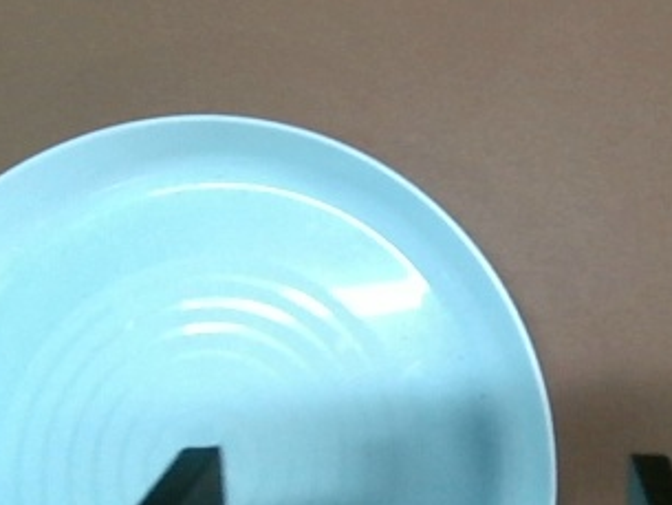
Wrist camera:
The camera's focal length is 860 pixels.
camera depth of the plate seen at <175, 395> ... 0.244 m
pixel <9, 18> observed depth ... 0.264 m
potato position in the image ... Not in view
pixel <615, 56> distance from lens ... 0.234 m
